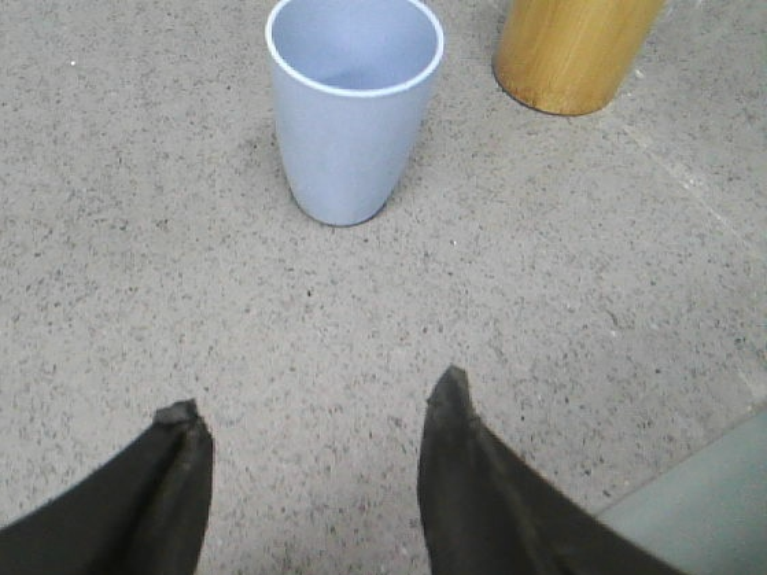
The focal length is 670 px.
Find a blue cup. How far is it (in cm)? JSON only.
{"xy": [357, 62], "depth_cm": 34.3}
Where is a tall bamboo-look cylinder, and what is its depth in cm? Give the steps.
Pixel: (567, 51)
Edges: (494, 57), (633, 57)
Apparent size = 633 - 494 = 139 px
Physical size ≈ 8.3 cm
Distance = focal length × physical size / apparent size = 670 × 8.3 / 139 = 40.0 cm
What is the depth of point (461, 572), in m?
0.100
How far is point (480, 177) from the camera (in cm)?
39.8
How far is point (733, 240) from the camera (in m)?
0.381
